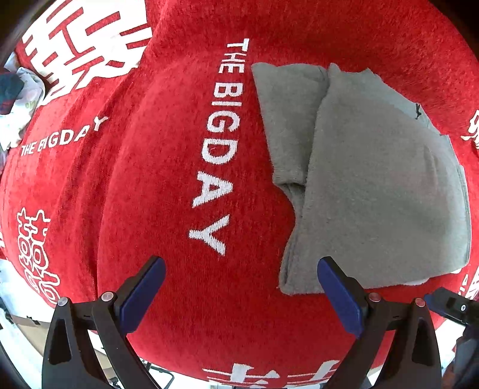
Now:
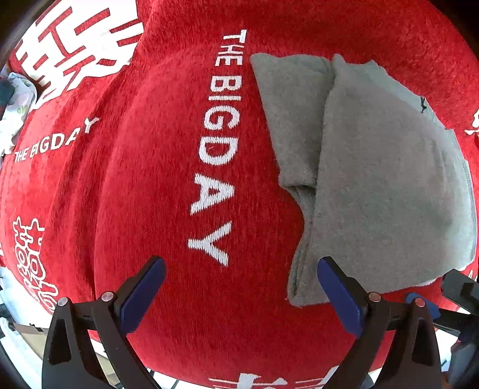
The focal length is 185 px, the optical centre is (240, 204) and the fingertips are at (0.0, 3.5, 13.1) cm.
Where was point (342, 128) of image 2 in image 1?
[333, 133]
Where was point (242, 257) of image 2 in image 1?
[238, 248]
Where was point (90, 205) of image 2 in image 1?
[97, 199]
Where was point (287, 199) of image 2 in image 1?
[280, 195]
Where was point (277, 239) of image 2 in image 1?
[270, 232]
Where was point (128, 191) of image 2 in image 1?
[135, 187]
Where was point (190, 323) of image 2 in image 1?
[188, 310]
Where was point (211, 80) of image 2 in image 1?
[214, 86]
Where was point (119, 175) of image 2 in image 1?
[126, 171]
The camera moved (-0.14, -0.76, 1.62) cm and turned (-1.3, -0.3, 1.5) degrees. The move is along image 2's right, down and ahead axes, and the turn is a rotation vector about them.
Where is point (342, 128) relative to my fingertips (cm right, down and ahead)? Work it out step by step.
Same point in image 1: (333, 133)
Lens distortion: too large to triangulate
Estimated depth ≈ 14.0 cm
Right of the camera ≈ 9.3 cm
Down from the camera ≈ -6.9 cm
From the fingertips = (right, down, depth) - fingertips = (9.3, -6.9, 14.0) - (0.0, 3.5, 13.1) = (9.3, -10.4, 0.9) cm
If I closed now, would that point be between the fingertips? no
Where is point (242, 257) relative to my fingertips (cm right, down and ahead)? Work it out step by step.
Same point in image 1: (238, 248)
Lens distortion: too large to triangulate
Estimated depth ≈ 13.9 cm
Right of the camera ≈ 0.1 cm
Down from the camera ≈ 4.2 cm
From the fingertips = (right, down, depth) - fingertips = (0.1, 4.2, 13.9) - (0.0, 3.5, 13.1) = (0.1, 0.7, 0.8) cm
If I closed now, would that point be between the fingertips? maybe
